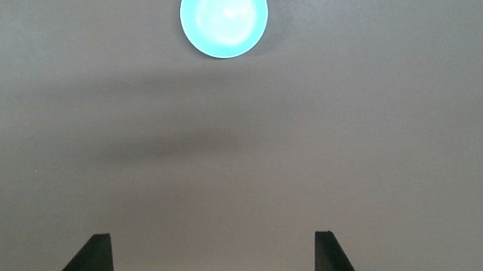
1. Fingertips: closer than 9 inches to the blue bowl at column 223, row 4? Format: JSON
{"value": false}
